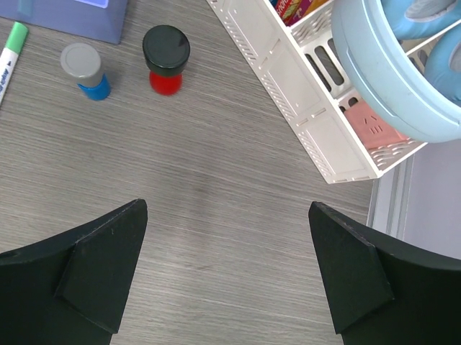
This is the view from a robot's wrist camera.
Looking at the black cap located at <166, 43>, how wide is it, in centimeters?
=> That'd be about 4.0 centimeters.
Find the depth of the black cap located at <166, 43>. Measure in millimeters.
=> It's 247 millimeters away.
